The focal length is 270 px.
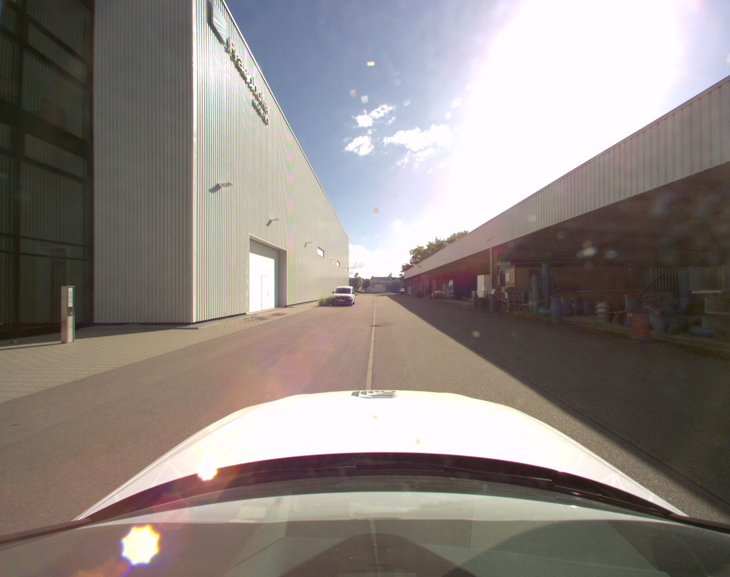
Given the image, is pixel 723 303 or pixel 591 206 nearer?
pixel 723 303

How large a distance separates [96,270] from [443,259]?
1050 inches

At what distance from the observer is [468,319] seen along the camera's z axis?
39.9ft

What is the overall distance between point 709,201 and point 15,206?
2861 centimetres

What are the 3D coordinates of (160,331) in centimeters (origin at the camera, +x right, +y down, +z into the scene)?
(-726, 152, 947)

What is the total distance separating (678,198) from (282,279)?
21.5 metres

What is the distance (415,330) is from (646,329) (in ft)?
22.5

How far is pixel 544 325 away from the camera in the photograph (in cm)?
984

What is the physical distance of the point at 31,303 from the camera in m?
10.4

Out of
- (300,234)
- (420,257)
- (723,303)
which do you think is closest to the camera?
(723,303)

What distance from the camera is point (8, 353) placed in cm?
610

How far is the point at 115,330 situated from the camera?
9743 millimetres

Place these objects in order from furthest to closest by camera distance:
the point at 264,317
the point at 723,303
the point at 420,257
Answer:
the point at 420,257 → the point at 264,317 → the point at 723,303

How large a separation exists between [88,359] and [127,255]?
21.6 ft

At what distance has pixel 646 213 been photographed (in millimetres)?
14112

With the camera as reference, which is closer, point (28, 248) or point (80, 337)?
point (80, 337)

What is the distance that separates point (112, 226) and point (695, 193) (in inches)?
918

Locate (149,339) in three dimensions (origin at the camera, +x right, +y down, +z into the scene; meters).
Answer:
(-6.35, 1.49, 7.87)

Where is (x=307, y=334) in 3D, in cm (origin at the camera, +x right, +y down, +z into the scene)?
(-211, 157, 914)

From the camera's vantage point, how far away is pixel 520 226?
1380cm

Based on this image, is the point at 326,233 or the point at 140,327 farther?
the point at 326,233

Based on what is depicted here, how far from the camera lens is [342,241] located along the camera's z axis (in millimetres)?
56464

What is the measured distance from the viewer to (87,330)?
32.2ft
